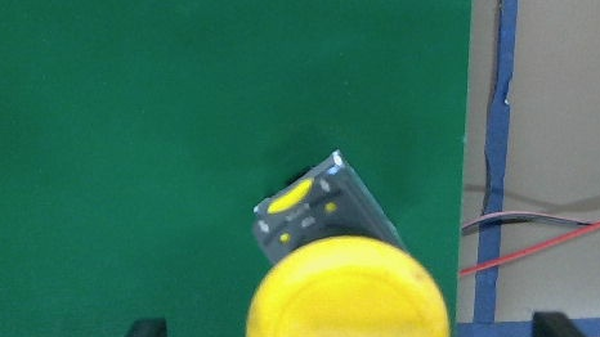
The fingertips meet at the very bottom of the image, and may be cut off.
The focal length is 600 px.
distance, fingertips to the yellow button @ (348, 326) (cm) = 2.8
